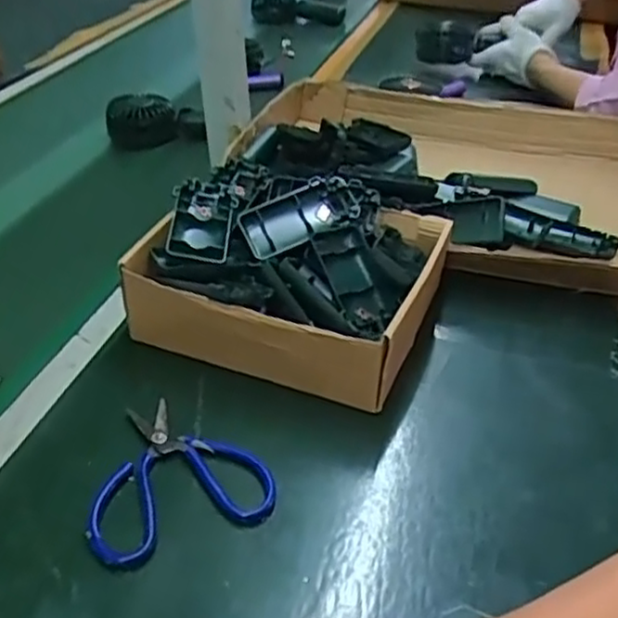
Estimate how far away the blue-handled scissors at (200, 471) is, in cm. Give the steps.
Opposite edges: (94, 499), (276, 499)
True size parallel to the image plane ≈ 11.7 cm
Size in the image = 276 − 94 = 182 px
Focal length ≈ 710 px
Distance from the camera = focal length × true size ÷ size in the image = 710 × 11.7 ÷ 182 = 45.6 cm
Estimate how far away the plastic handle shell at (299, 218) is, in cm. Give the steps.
Opposite edges: (245, 240), (352, 191)
True size parallel to the image plane ≈ 9.6 cm
Size in the image = √((352 − 245)² + (240 − 191)²) = 118 px
Distance from the camera = focal length × true size ÷ size in the image = 710 × 9.6 ÷ 118 = 57.8 cm
